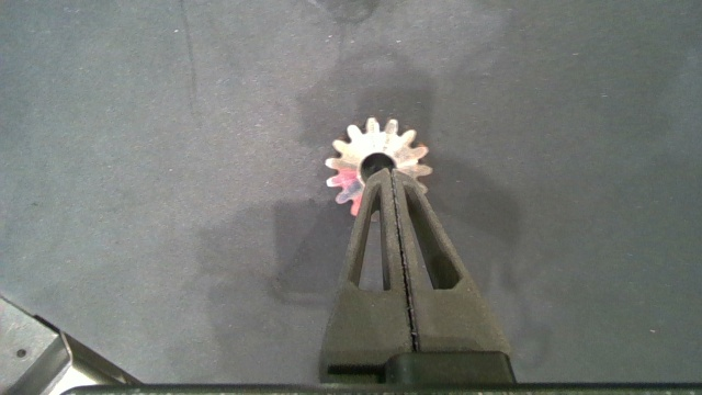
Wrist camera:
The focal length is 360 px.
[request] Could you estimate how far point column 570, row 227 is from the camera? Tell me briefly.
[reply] Maybe 17.1 cm.
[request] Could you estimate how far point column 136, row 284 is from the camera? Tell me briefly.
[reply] Maybe 19.3 cm.
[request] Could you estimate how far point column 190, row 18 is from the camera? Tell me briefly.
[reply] Maybe 15.5 cm.
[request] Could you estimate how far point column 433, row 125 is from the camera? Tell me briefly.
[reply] Maybe 16.1 cm.
